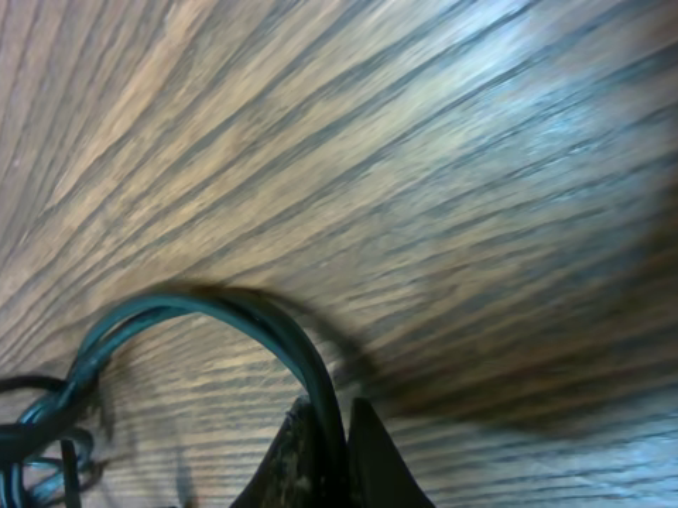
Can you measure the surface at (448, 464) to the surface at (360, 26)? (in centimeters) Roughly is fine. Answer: 9 cm.
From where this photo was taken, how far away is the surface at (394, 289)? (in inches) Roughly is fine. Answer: 3 in.
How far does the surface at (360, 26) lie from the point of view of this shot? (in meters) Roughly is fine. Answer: 0.07 m.
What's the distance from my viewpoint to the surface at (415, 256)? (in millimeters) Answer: 81 mm.
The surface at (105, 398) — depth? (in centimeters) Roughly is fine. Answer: 18 cm.
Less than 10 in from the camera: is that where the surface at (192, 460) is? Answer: Yes.
